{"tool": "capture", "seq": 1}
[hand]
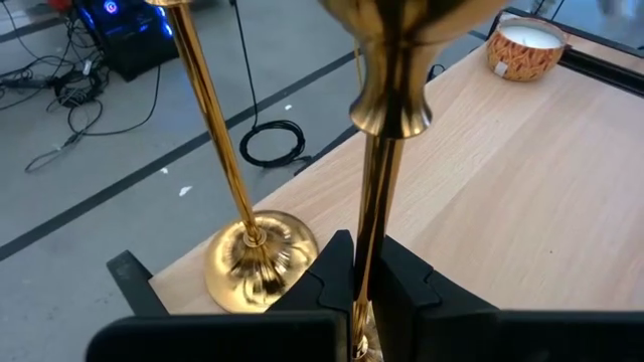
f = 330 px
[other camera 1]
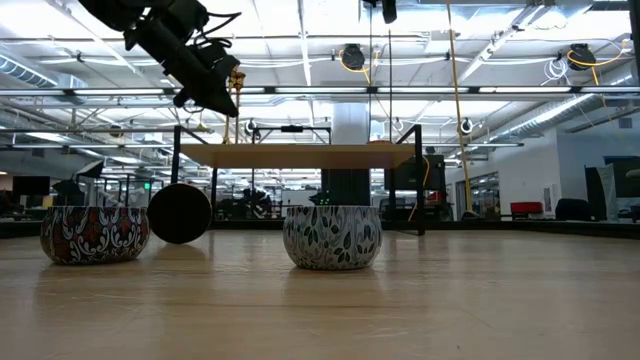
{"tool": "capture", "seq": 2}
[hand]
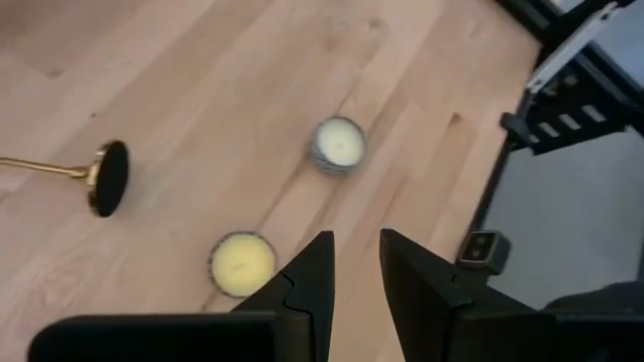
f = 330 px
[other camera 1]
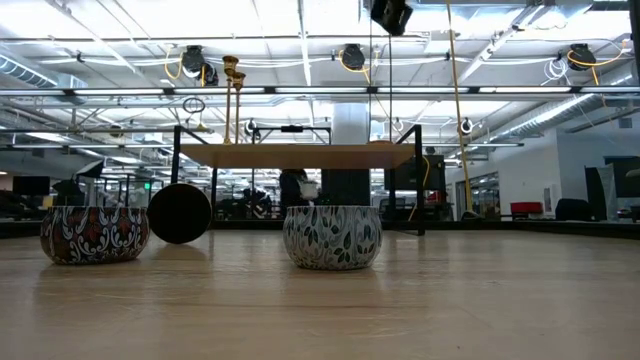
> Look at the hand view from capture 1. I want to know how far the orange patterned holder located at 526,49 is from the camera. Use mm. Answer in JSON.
{"answer_mm": 279}
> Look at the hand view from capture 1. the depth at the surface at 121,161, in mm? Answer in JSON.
{"answer_mm": 1570}
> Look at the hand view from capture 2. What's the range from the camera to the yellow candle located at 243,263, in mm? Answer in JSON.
{"answer_mm": 300}
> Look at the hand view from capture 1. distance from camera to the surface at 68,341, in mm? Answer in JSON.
{"answer_mm": 1078}
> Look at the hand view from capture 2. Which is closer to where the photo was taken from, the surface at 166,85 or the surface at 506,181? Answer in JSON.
{"answer": "surface at 166,85"}
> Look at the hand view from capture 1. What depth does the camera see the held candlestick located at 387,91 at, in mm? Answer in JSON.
{"answer_mm": 49}
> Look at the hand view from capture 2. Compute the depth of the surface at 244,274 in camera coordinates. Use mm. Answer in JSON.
{"answer_mm": 298}
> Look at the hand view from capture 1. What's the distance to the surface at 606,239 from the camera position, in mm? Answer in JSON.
{"answer_mm": 200}
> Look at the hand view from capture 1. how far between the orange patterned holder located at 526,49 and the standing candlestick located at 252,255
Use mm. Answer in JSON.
{"answer_mm": 284}
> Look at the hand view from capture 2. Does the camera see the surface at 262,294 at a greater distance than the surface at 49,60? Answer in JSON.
{"answer": false}
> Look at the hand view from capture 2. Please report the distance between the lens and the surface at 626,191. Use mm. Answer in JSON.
{"answer_mm": 1745}
